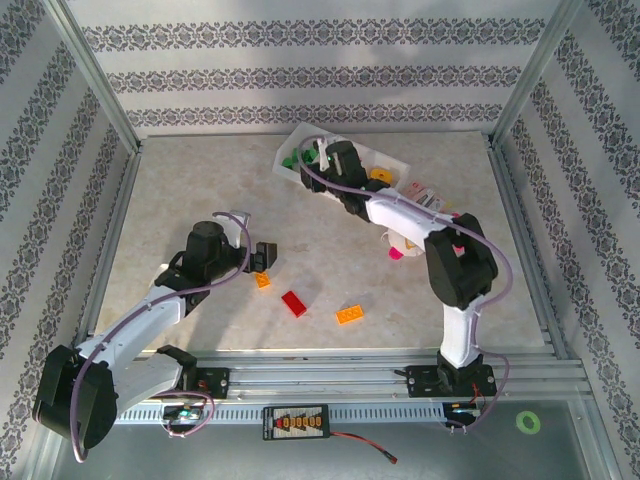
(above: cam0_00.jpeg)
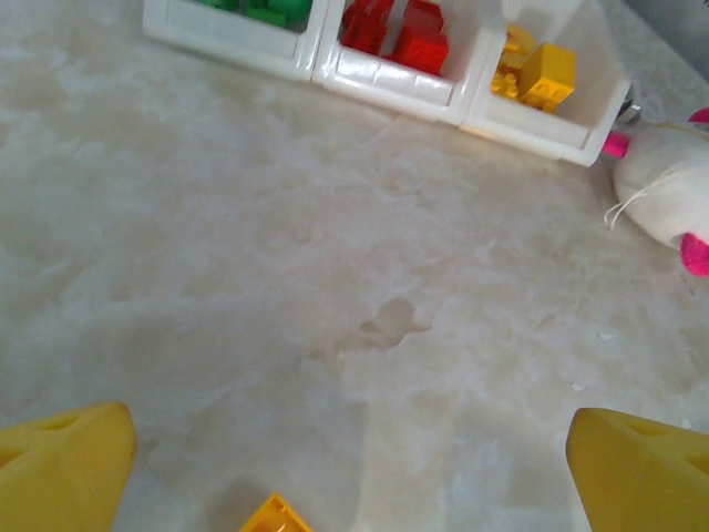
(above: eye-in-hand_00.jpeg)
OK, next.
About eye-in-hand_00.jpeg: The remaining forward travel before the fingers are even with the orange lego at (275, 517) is 0.054 m.
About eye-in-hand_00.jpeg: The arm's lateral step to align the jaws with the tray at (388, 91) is 0.028 m right.
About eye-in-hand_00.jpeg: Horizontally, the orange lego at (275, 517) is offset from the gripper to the left.
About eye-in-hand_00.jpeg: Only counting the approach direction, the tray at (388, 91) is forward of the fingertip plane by 0.284 m.
